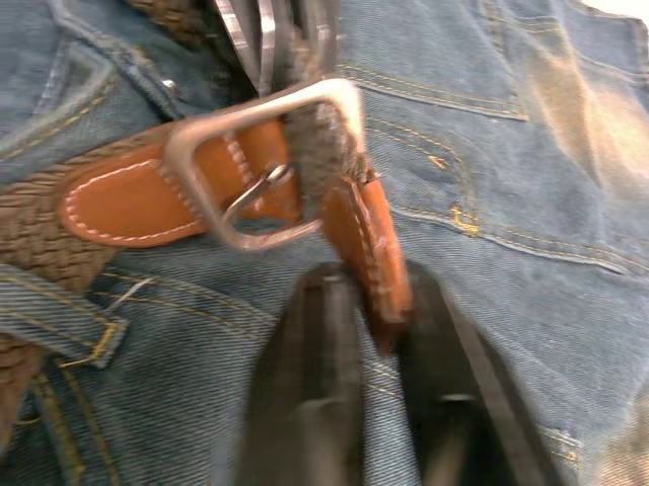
The prong near (248, 192) lies at roughly 10.6 cm from the camera.
In this photo, of point (598, 290) and point (89, 210), the one closer to the camera is point (89, 210).
Between point (444, 91) and the prong near (248, 192), the distance is 15.4 cm.
